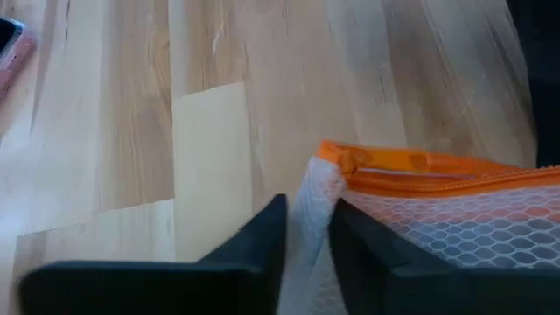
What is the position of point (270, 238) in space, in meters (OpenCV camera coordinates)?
(-0.003, 0.019, 0.069)

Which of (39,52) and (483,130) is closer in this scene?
(483,130)

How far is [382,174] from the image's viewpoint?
110mm

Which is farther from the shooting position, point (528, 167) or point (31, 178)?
point (31, 178)

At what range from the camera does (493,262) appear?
0.093 metres

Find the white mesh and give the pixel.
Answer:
(311,189)

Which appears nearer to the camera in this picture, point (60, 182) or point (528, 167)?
point (528, 167)

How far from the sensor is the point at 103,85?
6.34 inches

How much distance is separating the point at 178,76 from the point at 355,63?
9.3 centimetres

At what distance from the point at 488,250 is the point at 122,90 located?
18.4cm

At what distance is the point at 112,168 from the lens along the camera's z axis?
0.144m

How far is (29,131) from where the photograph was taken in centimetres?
16.3

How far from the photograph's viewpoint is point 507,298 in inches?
1.40

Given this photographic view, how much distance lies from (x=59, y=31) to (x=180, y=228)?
0.159m

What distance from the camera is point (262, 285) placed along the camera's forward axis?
0.047 meters

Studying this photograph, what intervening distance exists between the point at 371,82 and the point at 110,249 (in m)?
0.144

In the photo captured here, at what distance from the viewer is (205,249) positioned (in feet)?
0.405

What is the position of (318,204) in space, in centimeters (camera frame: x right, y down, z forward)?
(1.2, 1.6, 9.9)
